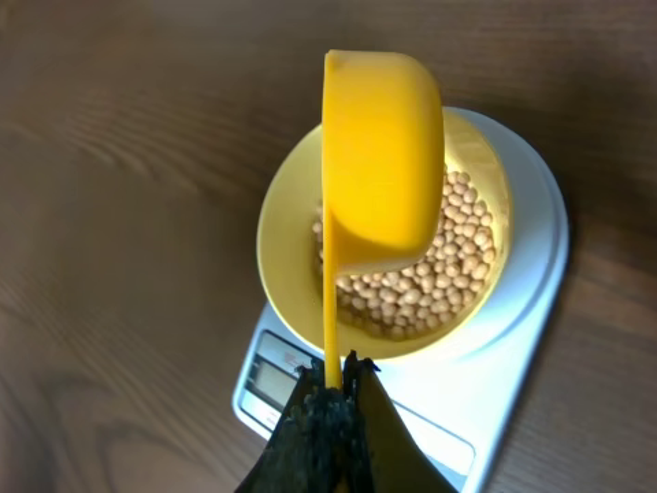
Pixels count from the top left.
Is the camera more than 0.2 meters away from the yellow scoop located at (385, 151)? No.
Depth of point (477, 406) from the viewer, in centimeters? About 21.2 centimeters.
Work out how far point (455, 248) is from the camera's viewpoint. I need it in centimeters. About 21.1 centimeters.
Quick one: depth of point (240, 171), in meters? About 0.358 meters.
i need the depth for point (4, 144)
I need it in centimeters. About 58.2 centimeters.
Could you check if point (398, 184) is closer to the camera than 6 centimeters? No.
